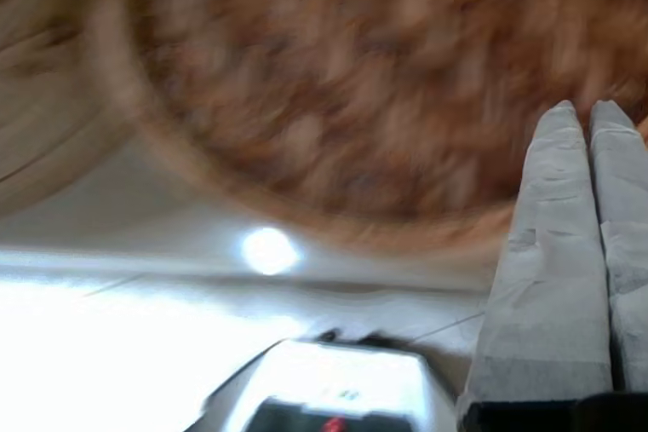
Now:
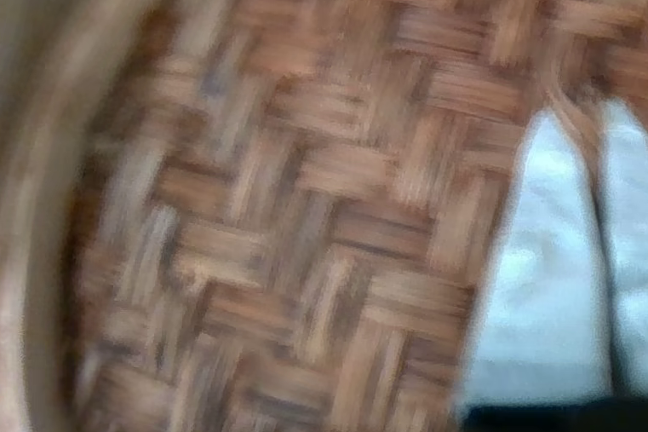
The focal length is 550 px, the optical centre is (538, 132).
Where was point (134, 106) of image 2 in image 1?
out of view
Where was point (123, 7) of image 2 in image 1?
out of view
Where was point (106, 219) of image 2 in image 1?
[145, 0]
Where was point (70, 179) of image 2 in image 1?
out of view
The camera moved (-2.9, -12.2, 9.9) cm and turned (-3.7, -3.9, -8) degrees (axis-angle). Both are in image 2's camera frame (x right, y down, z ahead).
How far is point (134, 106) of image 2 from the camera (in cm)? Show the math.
Same point in image 1: out of view, so can't triangulate
Depth by eye ≈ 15.7 cm
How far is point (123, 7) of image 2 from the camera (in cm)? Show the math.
Same point in image 1: out of view, so can't triangulate
Depth by eye ≈ 15.9 cm
